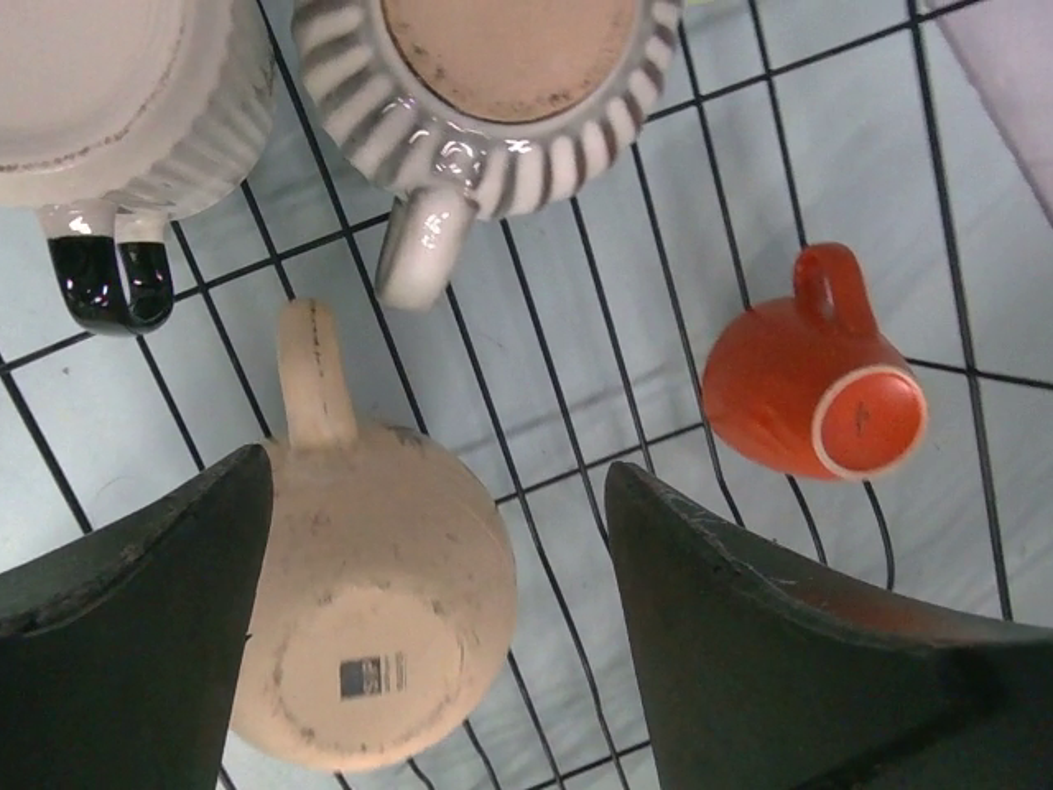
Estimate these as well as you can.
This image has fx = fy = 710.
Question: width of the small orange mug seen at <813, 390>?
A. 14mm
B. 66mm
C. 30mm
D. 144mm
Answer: B.

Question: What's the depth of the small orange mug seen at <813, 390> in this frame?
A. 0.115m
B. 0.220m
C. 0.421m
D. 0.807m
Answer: B.

